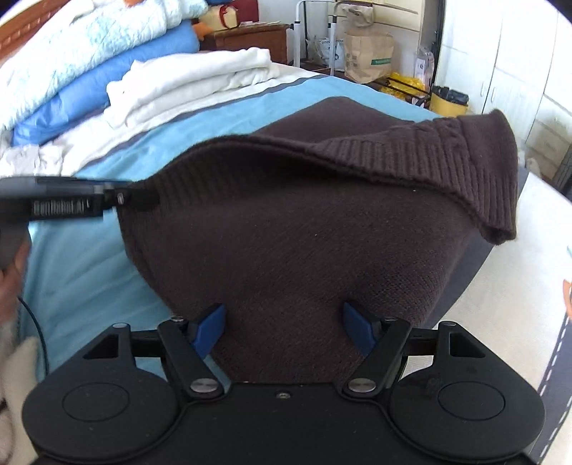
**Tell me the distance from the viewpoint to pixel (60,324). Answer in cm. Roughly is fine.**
18

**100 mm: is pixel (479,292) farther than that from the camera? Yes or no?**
Yes.

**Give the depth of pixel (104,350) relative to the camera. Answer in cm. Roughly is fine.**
7

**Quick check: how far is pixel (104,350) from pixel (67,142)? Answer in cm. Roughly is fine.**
73

